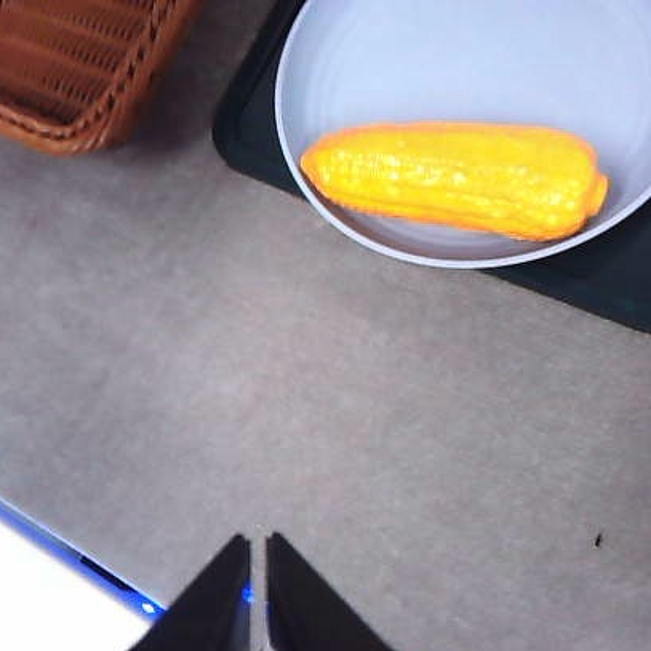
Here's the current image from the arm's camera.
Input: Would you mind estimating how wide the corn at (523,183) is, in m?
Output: Probably around 0.044 m.
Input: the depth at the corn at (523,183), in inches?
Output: Depth: 12.1 in.
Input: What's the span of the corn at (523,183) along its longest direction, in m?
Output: 0.137 m end to end.
